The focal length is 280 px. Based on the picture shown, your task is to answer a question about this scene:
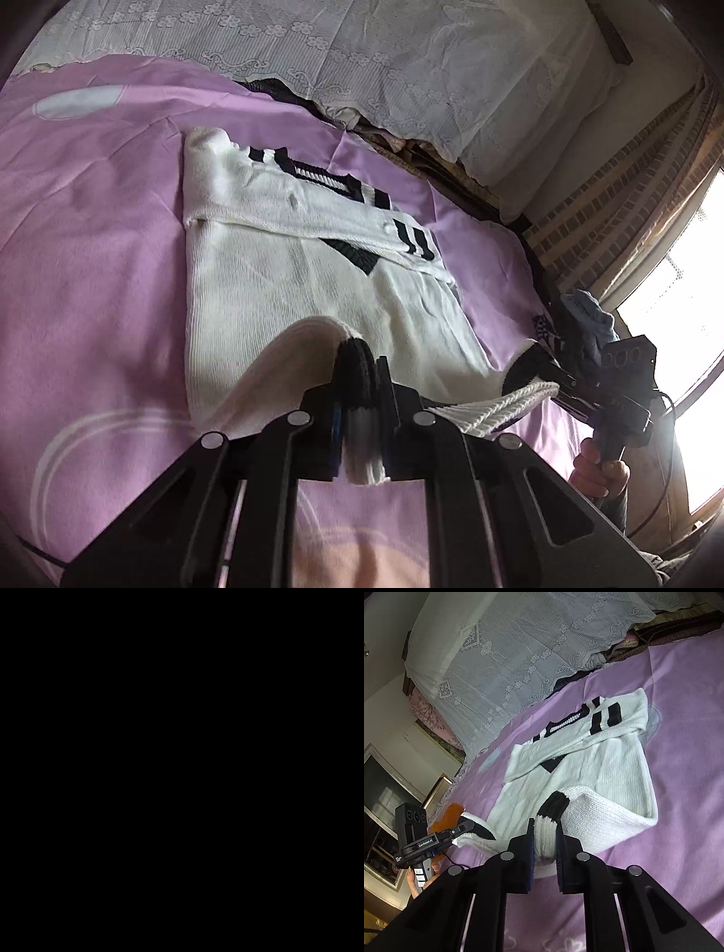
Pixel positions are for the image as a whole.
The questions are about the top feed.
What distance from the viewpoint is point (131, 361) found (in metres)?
0.10

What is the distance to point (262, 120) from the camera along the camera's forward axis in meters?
0.40

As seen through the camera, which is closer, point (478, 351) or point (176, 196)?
point (176, 196)

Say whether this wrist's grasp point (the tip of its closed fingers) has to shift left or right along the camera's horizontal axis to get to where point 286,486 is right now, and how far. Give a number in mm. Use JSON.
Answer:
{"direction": "left", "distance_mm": 17}

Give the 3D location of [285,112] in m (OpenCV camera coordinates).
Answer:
(-0.153, -0.375, 0.462)

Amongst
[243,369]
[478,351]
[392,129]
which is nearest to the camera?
[243,369]

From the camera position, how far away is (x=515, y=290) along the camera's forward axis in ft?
2.10

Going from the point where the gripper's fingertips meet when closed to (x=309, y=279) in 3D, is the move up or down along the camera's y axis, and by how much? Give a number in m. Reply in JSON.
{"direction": "up", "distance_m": 0.049}

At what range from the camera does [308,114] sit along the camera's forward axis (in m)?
0.51

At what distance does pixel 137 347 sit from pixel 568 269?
102.4 cm

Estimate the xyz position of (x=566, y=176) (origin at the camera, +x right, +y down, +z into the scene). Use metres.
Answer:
(0.786, -0.457, 0.766)

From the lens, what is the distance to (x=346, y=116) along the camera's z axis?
2.033 ft

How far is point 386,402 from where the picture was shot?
0.09 meters

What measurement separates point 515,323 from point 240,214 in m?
0.53

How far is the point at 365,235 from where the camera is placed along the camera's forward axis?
0.31 metres

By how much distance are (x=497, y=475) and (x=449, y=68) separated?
82.2 centimetres

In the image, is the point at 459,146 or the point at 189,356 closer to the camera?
the point at 189,356

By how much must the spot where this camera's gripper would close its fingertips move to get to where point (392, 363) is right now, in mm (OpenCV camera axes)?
(26, 18, 86)

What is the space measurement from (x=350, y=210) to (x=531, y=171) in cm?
88.2

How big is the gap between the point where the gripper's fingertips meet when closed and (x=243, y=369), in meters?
0.07

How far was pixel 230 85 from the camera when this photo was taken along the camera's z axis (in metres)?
0.39

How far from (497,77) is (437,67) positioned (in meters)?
0.18

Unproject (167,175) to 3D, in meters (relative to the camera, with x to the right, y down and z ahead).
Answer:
(-0.170, -0.108, 0.185)

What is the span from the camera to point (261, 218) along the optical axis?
0.23 m

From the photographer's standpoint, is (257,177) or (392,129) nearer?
(257,177)

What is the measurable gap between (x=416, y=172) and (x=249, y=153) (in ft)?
1.90

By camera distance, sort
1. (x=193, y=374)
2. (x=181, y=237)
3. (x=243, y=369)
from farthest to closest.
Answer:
(x=181, y=237), (x=243, y=369), (x=193, y=374)
